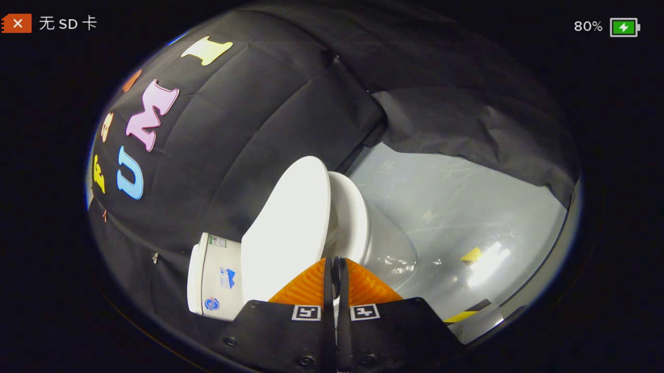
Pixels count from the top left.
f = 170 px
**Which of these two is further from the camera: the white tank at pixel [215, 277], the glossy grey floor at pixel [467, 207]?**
The glossy grey floor

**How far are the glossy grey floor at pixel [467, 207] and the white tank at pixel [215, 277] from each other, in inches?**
34.1 in

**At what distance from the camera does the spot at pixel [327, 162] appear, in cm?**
83.4 cm

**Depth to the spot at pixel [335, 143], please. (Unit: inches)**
31.0 in

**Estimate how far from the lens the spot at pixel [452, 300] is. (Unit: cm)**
35.9 cm

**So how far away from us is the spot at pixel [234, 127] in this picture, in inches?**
21.9 in

